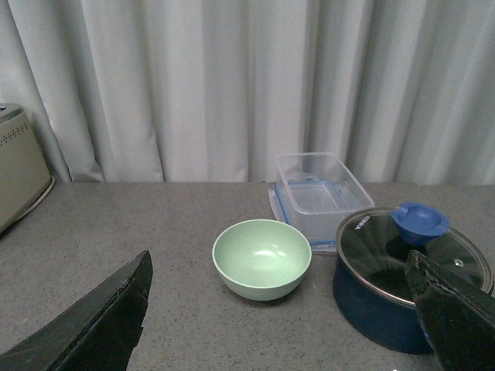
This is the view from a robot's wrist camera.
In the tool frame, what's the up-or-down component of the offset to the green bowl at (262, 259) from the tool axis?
Down: 259 millimeters
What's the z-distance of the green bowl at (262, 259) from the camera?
472 millimeters
